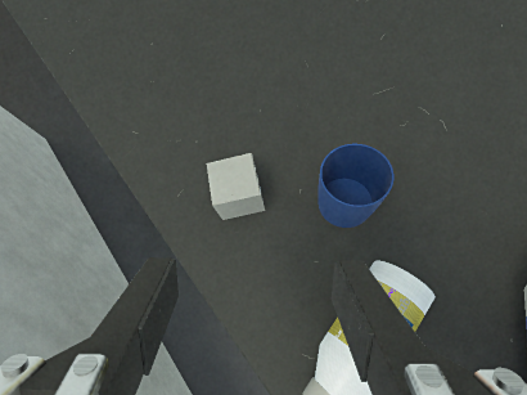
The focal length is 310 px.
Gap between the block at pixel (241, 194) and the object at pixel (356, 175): 5 centimetres
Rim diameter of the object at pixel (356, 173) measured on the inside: 5 centimetres
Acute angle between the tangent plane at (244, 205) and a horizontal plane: 89°
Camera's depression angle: 67°
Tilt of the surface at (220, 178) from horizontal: 0°
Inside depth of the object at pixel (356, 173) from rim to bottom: 6 centimetres
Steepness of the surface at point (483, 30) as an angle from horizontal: 0°
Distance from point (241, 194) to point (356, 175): 11 centimetres
